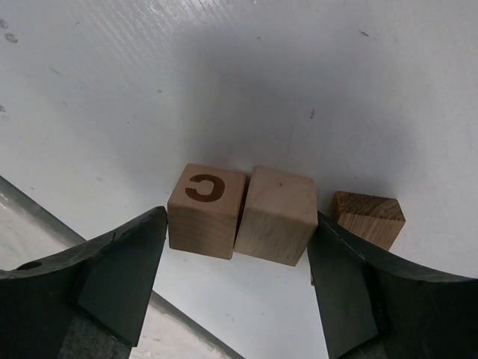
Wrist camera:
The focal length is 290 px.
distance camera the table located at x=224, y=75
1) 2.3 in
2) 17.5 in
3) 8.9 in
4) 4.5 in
4)

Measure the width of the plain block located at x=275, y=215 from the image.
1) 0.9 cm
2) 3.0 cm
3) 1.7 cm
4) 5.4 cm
2)

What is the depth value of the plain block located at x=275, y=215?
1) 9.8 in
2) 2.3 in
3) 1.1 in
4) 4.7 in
4)

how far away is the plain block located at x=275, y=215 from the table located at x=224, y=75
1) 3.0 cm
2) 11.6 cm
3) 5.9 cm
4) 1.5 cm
3)

